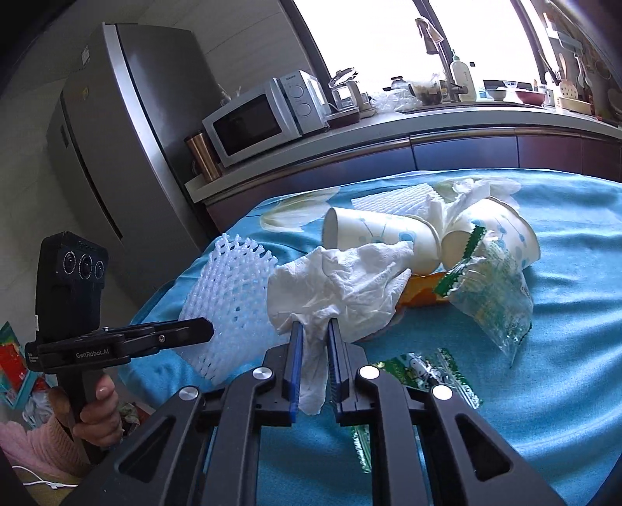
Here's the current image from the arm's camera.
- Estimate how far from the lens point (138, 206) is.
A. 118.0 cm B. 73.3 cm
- B. 73.3 cm
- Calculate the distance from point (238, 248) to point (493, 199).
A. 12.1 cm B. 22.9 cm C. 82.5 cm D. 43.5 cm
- B. 22.9 cm
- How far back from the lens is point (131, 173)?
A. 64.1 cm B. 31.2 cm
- A. 64.1 cm
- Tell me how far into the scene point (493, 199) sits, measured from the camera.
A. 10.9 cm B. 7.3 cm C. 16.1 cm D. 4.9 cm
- C. 16.1 cm
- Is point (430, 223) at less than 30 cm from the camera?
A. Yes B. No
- A. Yes
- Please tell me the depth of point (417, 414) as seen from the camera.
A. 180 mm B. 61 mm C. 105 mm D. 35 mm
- B. 61 mm
